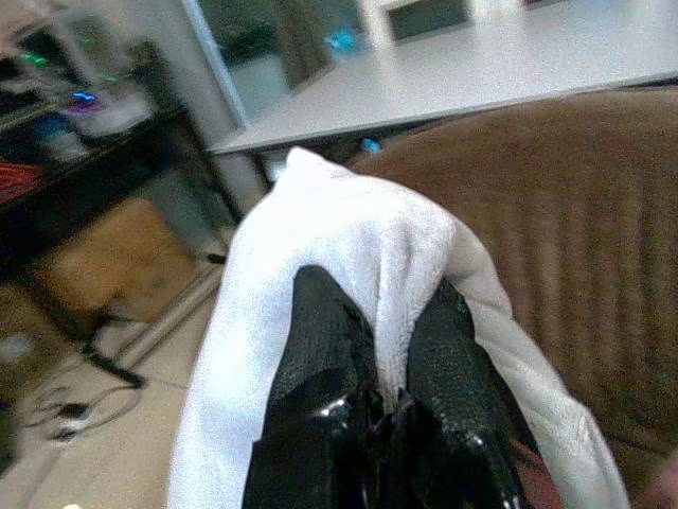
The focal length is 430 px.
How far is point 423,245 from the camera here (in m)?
0.078

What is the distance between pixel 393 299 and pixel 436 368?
0.014m

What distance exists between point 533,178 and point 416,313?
18.67 inches

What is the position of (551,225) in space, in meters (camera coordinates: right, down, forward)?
(0.234, -0.030, 0.478)

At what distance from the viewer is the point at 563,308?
1.583ft

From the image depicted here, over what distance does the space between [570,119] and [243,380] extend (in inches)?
20.20

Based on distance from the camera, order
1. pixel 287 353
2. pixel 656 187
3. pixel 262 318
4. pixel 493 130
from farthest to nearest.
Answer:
1. pixel 493 130
2. pixel 656 187
3. pixel 262 318
4. pixel 287 353

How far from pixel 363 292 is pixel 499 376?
0.026 m

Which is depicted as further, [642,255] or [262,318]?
[642,255]

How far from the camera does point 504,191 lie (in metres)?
0.505

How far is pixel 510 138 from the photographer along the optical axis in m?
0.516

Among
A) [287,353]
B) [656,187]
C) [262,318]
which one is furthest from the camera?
[656,187]

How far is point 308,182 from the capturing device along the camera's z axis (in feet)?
0.396

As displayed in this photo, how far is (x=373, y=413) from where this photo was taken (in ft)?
0.203

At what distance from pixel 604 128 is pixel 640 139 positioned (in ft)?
0.121

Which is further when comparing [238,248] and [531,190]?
[531,190]

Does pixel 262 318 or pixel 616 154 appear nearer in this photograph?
pixel 262 318

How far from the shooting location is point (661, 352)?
1.420 feet

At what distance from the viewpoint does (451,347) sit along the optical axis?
0.065m

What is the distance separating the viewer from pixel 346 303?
0.073 meters

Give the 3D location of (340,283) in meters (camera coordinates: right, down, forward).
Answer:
(0.000, 0.006, 0.082)

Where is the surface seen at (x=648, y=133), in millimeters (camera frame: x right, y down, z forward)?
(312, -120, 436)
